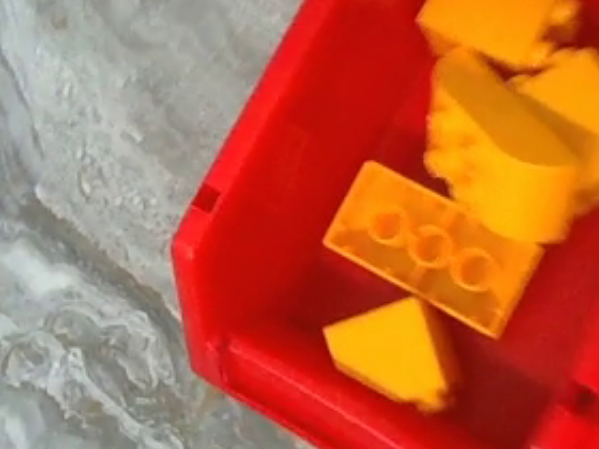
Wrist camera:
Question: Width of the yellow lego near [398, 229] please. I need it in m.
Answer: 0.031 meters.

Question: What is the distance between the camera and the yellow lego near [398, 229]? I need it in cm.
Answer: 26.9 centimeters.

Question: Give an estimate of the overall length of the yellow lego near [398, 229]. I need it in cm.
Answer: 6.5 centimeters.

